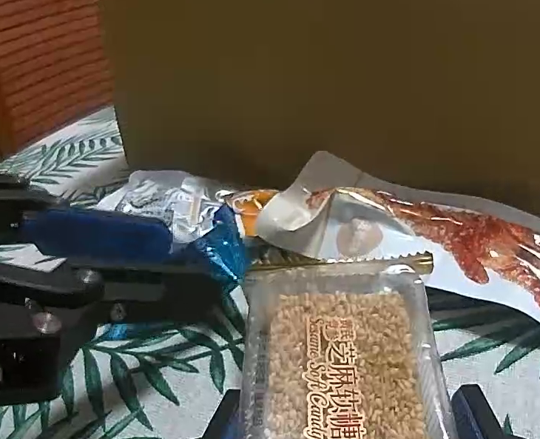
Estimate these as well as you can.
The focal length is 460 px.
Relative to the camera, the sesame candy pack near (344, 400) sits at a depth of 102 mm.
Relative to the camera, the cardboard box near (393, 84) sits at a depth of 189 mm.
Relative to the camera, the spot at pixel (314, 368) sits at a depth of 111 mm.
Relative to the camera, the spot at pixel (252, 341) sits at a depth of 124 mm.
